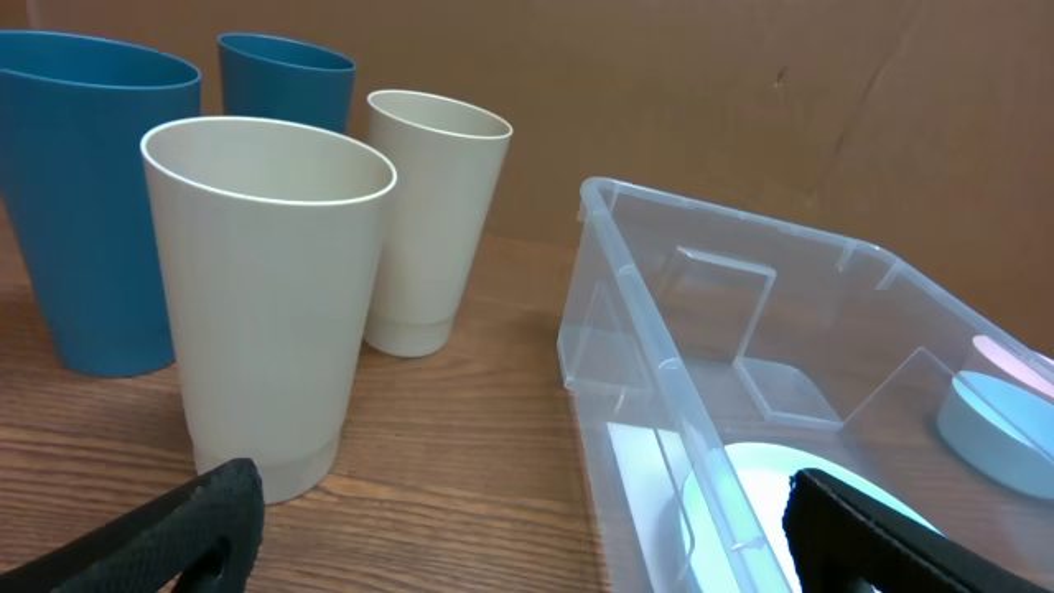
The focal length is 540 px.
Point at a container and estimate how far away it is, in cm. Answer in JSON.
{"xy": [769, 354], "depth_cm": 49.1}
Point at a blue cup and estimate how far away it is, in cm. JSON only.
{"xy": [93, 89], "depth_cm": 22.1}
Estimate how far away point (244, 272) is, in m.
0.19
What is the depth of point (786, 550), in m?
0.29
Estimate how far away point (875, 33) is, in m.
0.53
